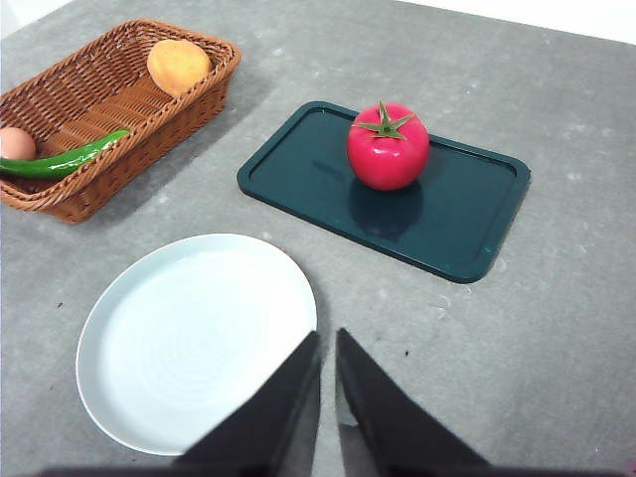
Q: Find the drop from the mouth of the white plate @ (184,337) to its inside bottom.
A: around 15 millimetres
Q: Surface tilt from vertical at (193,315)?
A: around 89 degrees
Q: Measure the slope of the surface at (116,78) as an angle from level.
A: around 71 degrees
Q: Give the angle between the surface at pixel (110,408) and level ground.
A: around 44 degrees
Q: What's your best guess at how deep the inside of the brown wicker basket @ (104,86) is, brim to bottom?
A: around 57 millimetres
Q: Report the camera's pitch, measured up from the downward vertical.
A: around 38 degrees
